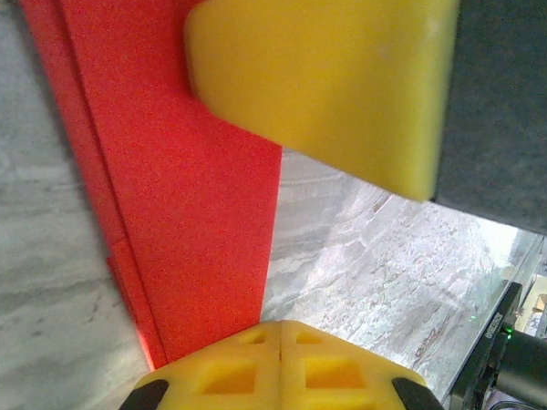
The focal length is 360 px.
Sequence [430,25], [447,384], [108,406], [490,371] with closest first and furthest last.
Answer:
1. [430,25]
2. [108,406]
3. [447,384]
4. [490,371]

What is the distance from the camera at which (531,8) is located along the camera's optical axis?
0.116 feet

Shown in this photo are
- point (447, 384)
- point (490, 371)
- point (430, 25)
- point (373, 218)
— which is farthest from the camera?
point (490, 371)

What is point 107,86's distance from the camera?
0.165 feet

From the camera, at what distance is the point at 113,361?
6.3 centimetres

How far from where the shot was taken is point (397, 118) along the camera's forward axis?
0.133ft

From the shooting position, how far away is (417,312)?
181 millimetres

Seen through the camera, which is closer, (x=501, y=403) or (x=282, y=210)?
(x=282, y=210)

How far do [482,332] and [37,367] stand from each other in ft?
1.25

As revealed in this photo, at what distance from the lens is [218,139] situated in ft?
0.22

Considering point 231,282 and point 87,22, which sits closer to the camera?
point 87,22

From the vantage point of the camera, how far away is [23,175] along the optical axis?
0.05 meters

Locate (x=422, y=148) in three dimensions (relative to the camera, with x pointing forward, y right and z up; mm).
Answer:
(41, 17, 7)

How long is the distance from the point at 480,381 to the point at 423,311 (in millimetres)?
201

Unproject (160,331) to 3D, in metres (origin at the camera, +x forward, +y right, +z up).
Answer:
(0.067, -0.021, -0.024)

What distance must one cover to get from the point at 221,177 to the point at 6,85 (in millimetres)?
35

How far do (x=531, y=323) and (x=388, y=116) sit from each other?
0.57 meters

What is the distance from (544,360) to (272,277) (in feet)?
1.17

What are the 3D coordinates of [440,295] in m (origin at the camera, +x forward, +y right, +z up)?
(0.206, 0.097, -0.053)

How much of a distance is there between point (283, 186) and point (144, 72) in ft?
0.14

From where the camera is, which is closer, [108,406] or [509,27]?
[509,27]

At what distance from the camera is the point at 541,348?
328 mm

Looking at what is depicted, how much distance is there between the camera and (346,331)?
12.8 centimetres
